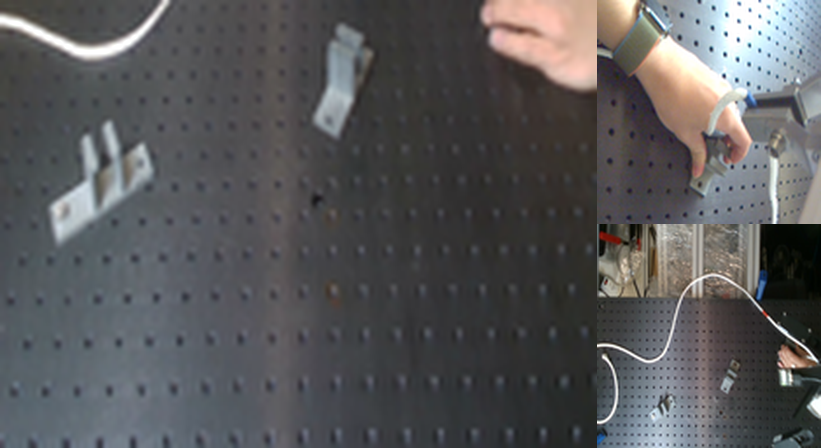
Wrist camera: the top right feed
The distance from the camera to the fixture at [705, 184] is 26.9 cm.
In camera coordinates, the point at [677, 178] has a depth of 25.2 cm.
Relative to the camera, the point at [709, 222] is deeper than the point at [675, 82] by 8.6 cm.
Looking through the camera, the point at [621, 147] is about 21.4 cm away.
